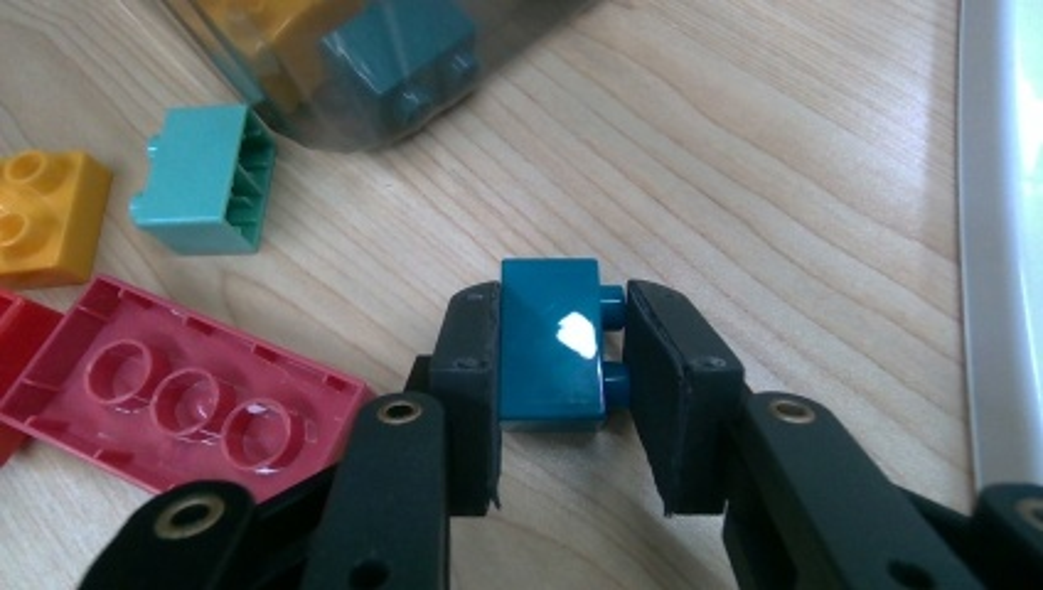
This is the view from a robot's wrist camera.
Tell me the actual length of the teal block near 200,205. Measure in centimeters. -> 3.5cm
Give me the range from the camera to the yellow block near 55,185. Measure in centimeters. -> 12.3cm
Estimate the camera's range to the red block near 158,392. Measure in centimeters. -> 10.0cm
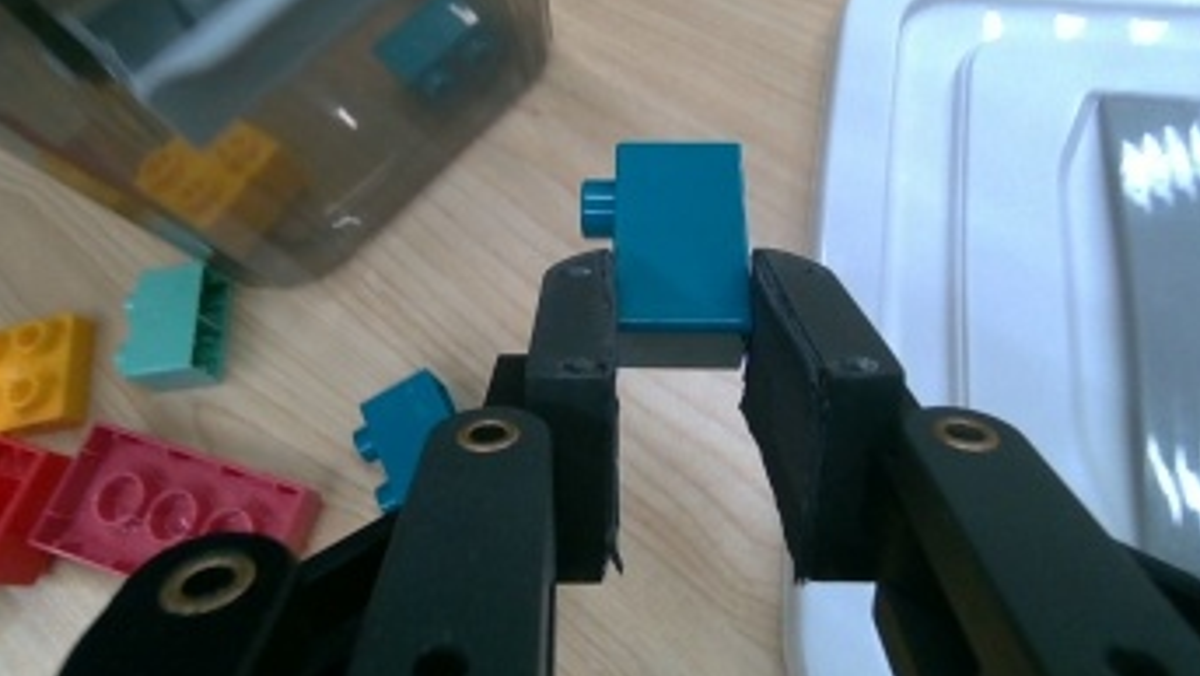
Tell me the actual length of the blue brick near 173,355. Measure in centimeters. -> 3.3cm
Give me the range from the camera to the blue brick near 173,355. Measure in centimeters. -> 20.0cm
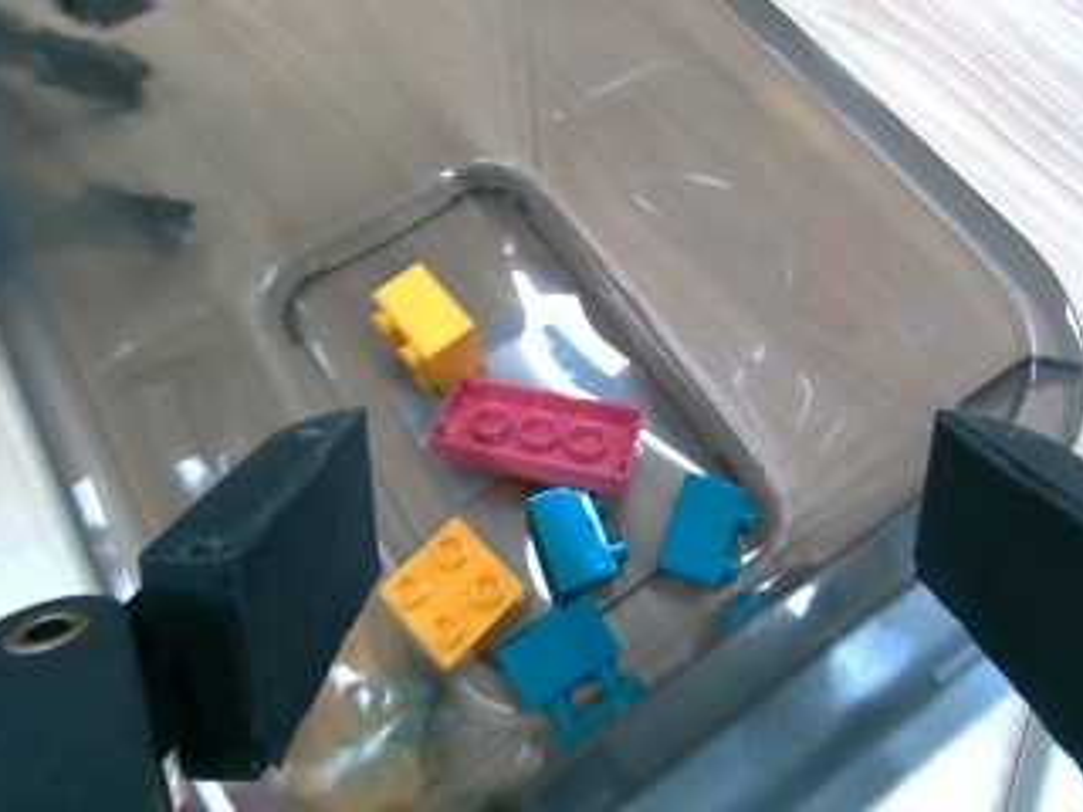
Give me the range from the camera to the yellow brick near 451,593. Measure in centimeters. -> 21.2cm
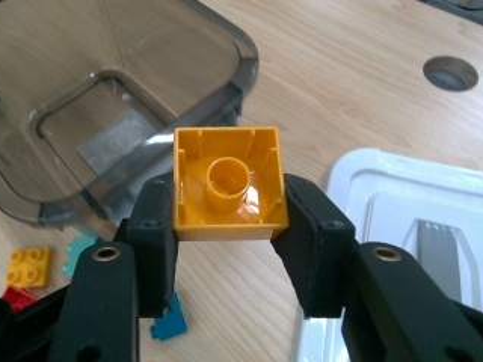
Give me the range from the camera to the orange block near 30,260. Measure in centimeters. -> 25.9cm
